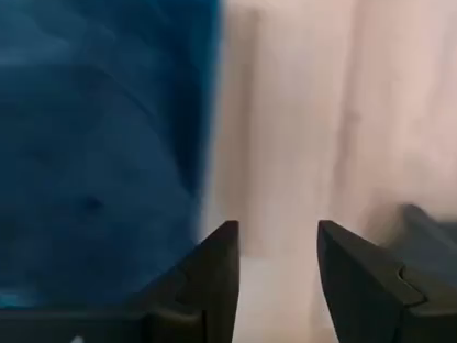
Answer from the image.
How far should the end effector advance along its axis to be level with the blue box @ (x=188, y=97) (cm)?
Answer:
14.8 centimetres
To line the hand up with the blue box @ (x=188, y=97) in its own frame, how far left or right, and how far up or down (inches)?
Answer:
2.0 inches left and 0.9 inches up
